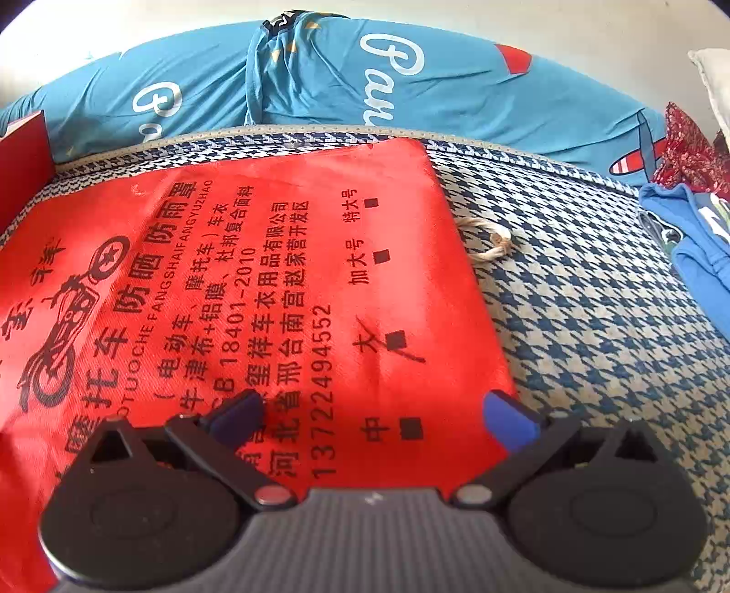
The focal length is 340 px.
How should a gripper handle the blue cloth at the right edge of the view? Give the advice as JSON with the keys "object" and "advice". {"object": "blue cloth at the right edge", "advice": "Pinch a raised fold and lift it slowly, so that it doesn't drag the things beside it."}
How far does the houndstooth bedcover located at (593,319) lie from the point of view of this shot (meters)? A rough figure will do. 0.21 m
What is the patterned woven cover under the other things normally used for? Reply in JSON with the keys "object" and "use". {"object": "houndstooth woven cover", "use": "covering a bed to lie or sit on"}
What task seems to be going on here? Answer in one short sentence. The gripper seems to be reaching toward a red printed bag lying on a bed, perhaps to pick it up or move it.
